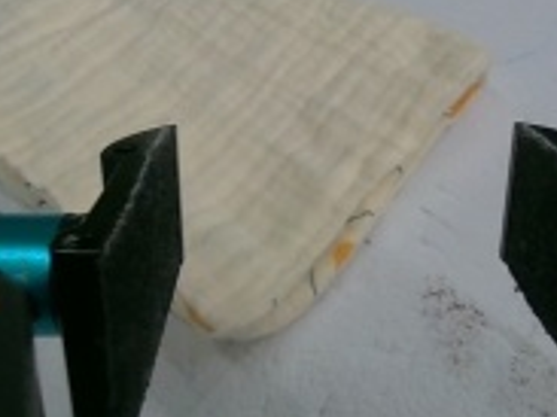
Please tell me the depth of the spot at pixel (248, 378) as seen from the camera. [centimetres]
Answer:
16.9 centimetres
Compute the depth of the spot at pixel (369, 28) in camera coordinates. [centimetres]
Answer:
23.5 centimetres
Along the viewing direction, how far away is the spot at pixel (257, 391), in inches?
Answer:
6.6 inches
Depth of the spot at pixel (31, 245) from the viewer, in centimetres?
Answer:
8.0 centimetres
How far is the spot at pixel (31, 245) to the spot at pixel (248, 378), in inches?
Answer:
3.9 inches
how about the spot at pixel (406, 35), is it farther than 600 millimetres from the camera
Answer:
nope
